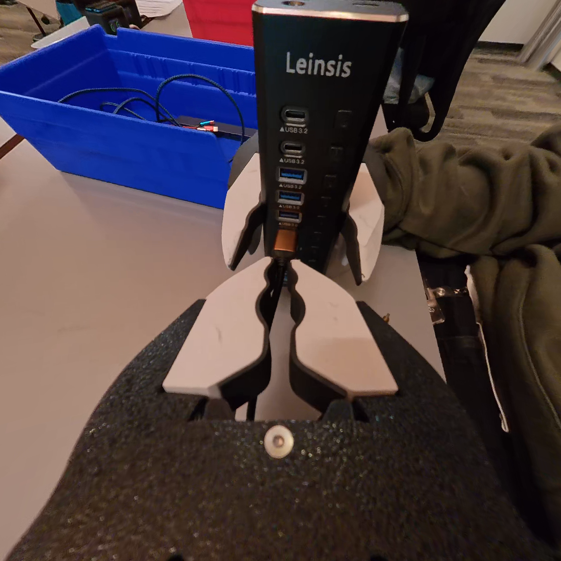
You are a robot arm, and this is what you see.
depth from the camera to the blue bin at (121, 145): 25.3 centimeters
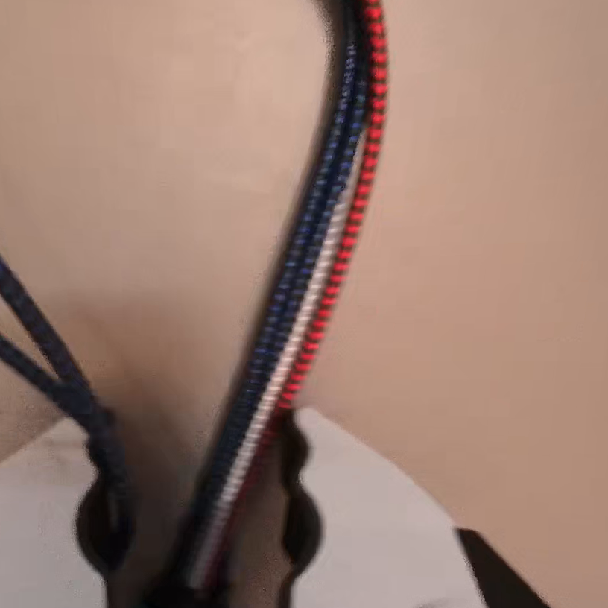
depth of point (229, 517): 13.2 centimeters
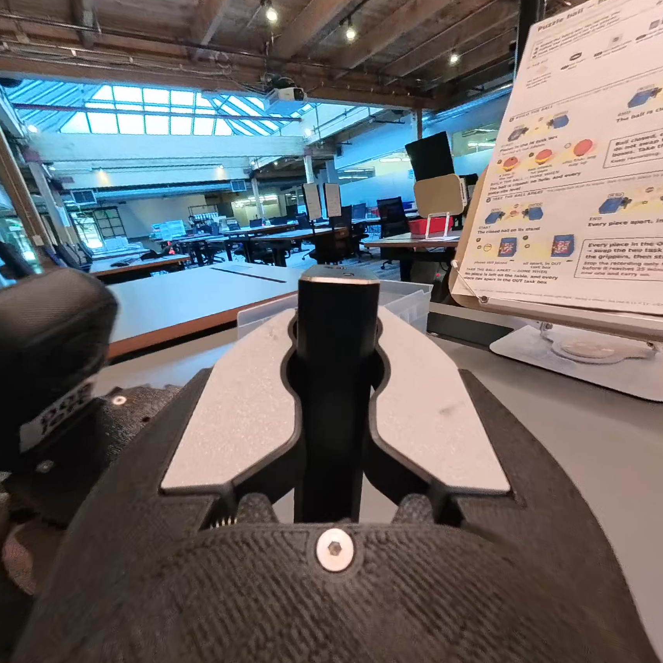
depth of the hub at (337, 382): 9.8 centimeters
